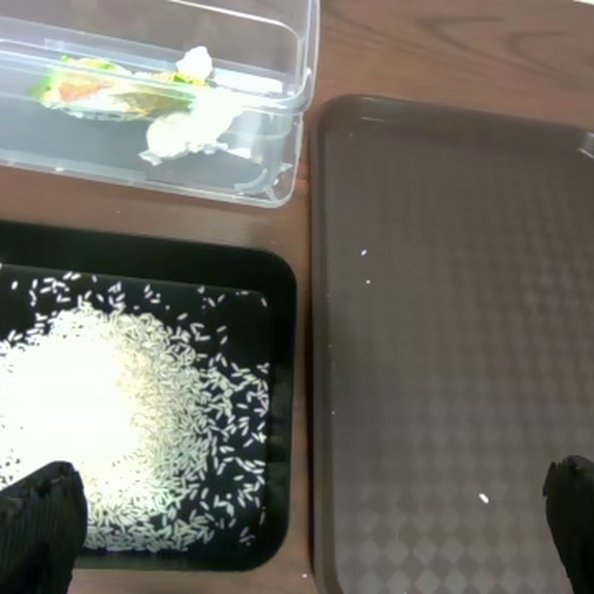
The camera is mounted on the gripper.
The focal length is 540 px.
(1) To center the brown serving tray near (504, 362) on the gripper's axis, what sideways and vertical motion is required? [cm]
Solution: Shift 13.8 centimeters to the right and 13.9 centimeters down.
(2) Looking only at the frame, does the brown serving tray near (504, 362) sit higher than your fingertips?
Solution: Yes.
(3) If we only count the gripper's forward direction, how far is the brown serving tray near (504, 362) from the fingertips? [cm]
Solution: 25.6 centimeters from the fingertips.
